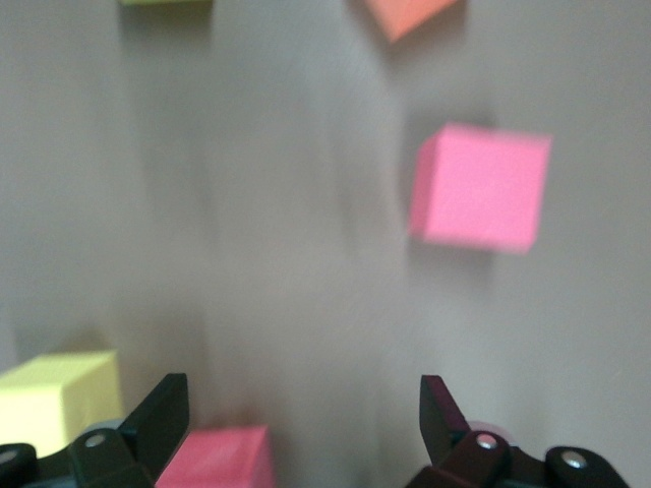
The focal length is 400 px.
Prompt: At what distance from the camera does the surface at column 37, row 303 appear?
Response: 291 millimetres

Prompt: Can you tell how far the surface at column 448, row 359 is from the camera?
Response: 286 millimetres

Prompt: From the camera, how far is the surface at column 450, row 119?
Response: 271 millimetres

